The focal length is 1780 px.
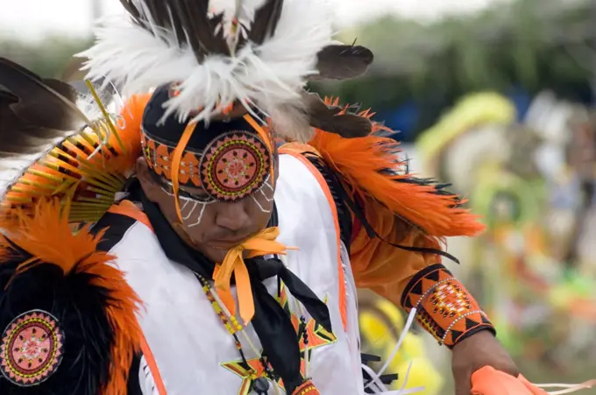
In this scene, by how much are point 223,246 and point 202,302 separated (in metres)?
0.20

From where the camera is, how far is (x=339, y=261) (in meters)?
4.60

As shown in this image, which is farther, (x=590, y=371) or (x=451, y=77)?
(x=451, y=77)

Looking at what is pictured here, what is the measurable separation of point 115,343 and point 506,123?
10605 mm

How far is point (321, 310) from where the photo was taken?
4.20m

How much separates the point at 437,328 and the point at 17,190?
4.14ft

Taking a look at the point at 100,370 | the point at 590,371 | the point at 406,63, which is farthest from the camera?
the point at 406,63

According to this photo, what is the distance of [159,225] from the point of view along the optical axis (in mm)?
4074

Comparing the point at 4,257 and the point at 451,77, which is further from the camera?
the point at 451,77

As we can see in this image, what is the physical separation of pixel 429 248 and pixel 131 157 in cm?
97

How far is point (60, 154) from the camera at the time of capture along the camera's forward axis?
13.3 ft

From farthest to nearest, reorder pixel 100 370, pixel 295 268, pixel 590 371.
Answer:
1. pixel 590 371
2. pixel 295 268
3. pixel 100 370

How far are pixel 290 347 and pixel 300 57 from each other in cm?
75

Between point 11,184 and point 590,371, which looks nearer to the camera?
point 11,184

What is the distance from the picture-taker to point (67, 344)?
3.63m

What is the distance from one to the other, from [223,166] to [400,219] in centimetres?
111

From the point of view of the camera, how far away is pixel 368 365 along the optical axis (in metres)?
5.27

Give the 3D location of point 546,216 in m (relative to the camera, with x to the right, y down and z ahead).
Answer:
(2.17, 0.17, 15.52)

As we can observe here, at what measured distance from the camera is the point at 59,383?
360 cm

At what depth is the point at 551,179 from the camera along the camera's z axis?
15.8m

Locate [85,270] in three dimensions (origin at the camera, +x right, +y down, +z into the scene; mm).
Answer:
(-441, 151, 3689)

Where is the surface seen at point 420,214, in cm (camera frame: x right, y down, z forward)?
(32, 4, 462)

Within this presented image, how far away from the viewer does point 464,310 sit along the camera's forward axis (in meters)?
4.59
